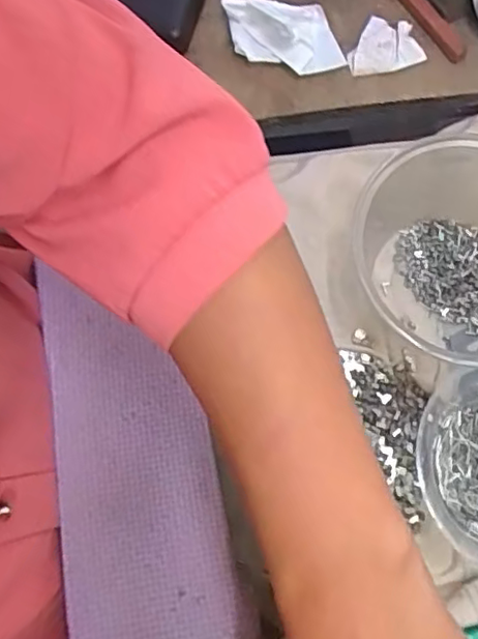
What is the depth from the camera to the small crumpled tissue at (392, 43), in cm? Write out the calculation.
Edges: (347, 56), (427, 56)
Physical span parallel to the image plane: about 5.6 cm
Span in pixels = 427 - 347 = 80 px
Focal length: about 640 px
Depth = focal length * physical span / span in pixels = 640 * 5.6 / 80 = 44.8 cm
